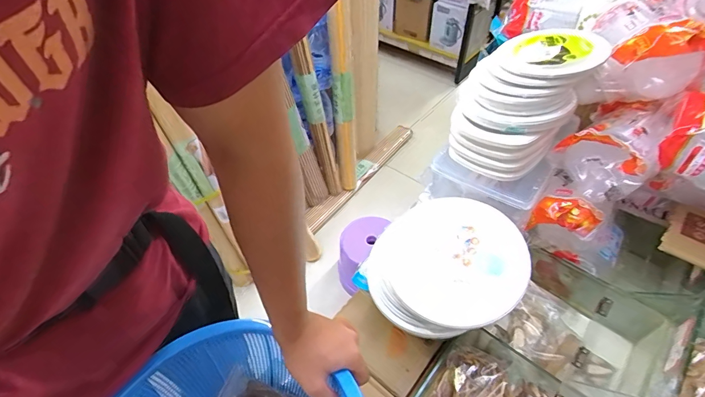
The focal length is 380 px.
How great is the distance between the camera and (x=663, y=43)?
1.676 ft

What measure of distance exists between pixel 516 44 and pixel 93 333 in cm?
67.6

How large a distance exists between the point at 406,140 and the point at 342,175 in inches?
16.28

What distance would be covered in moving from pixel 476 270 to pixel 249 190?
38.9 cm

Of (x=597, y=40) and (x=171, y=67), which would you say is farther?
(x=597, y=40)

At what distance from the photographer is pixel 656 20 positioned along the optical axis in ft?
1.775

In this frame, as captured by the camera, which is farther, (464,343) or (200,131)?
(464,343)

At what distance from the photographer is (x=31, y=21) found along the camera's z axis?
0.148m

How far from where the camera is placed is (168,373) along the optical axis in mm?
496

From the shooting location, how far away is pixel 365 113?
5.827 feet

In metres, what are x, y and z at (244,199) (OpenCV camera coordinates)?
(-0.095, 0.001, 0.337)

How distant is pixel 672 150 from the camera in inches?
19.31

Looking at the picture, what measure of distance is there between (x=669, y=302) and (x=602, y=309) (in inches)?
3.46

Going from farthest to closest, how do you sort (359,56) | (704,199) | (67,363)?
(359,56) > (704,199) > (67,363)

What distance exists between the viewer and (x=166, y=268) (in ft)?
1.466

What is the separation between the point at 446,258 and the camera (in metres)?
0.608

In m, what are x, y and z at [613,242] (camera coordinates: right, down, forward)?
(0.464, 0.077, 0.681)

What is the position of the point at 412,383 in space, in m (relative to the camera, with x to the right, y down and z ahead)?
(0.102, 0.312, 0.649)

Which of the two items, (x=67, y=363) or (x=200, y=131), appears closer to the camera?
(x=200, y=131)

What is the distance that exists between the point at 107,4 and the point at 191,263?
1.216 feet

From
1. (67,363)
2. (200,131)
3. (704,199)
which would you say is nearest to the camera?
(200,131)

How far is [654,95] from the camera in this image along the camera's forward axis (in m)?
0.550

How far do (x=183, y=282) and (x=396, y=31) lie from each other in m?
2.146
